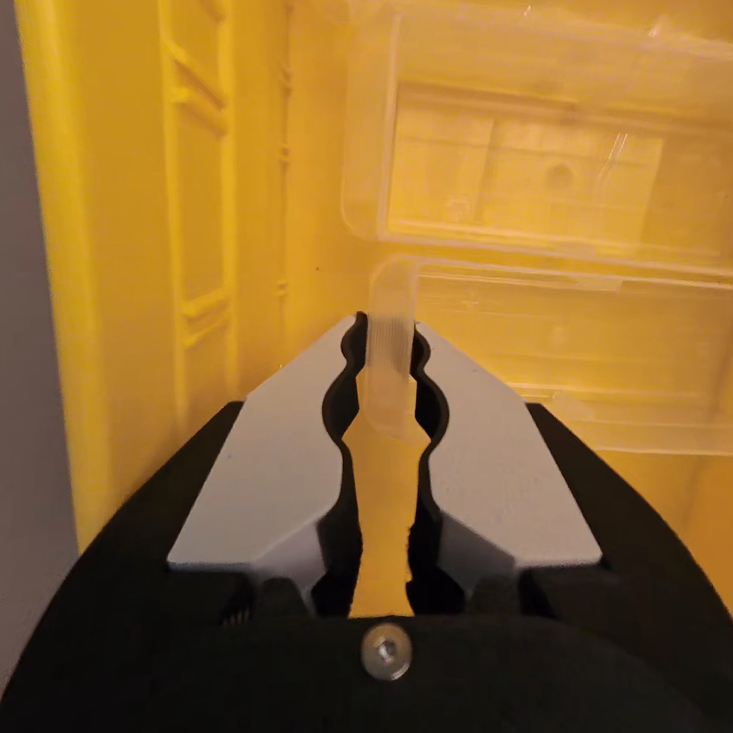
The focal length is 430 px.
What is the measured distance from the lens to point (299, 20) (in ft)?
0.45

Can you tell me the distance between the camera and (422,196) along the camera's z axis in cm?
15.2

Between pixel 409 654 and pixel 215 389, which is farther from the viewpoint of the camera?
pixel 215 389

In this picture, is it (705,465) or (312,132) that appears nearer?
(312,132)

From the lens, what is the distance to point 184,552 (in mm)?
68

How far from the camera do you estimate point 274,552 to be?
6.7 centimetres

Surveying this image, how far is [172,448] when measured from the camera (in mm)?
95

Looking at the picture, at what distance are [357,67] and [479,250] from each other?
74 millimetres

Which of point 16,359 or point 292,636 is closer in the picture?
point 292,636

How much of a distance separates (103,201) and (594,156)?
15.5cm

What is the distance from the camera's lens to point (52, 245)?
0.06m

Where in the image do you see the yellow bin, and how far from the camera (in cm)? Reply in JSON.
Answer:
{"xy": [116, 122], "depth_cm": 6.8}

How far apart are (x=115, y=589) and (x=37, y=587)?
0.19 meters

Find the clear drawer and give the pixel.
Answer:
(600, 353)

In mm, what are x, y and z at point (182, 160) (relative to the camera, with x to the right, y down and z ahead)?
(-36, -41, 86)

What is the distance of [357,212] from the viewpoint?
150mm

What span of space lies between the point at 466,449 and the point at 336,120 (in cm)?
12.4

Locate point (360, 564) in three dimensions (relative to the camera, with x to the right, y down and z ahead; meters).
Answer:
(-0.001, 0.089, 0.198)

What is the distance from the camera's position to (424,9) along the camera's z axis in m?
0.12
